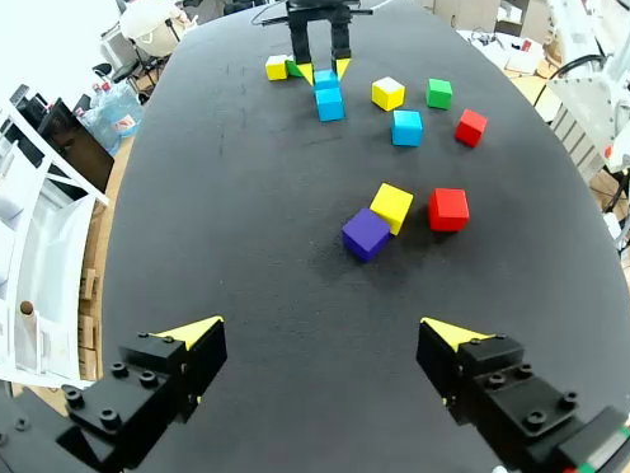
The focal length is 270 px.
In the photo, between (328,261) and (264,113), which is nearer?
(328,261)

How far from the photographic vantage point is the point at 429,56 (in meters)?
0.361

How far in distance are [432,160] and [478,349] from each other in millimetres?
248

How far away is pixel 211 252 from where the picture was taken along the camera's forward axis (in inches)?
10.31

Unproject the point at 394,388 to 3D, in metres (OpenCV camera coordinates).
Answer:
(0.064, 0.126, 0.189)

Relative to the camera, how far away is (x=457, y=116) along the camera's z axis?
296 millimetres

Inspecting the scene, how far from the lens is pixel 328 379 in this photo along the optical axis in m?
0.200

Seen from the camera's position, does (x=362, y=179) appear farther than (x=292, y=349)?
Yes

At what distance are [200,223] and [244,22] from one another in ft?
2.017

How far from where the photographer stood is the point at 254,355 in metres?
0.215

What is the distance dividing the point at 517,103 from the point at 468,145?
0.173 meters

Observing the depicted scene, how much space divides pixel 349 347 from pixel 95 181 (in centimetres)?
189.4

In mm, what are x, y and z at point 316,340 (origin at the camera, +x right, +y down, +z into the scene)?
(1, 88, 215)

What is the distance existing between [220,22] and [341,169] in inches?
27.59

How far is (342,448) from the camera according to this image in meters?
0.172

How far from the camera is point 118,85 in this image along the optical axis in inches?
53.53

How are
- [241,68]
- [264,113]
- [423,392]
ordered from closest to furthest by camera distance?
[423,392] < [264,113] < [241,68]

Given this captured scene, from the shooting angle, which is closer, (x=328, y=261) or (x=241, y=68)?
(x=328, y=261)

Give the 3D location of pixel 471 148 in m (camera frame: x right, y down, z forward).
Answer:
(0.191, -0.106, 0.273)

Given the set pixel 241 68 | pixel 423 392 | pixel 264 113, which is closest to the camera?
pixel 423 392

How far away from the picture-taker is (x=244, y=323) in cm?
22.8

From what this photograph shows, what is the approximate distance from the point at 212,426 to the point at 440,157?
0.367 m

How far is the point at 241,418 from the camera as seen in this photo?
0.191 metres
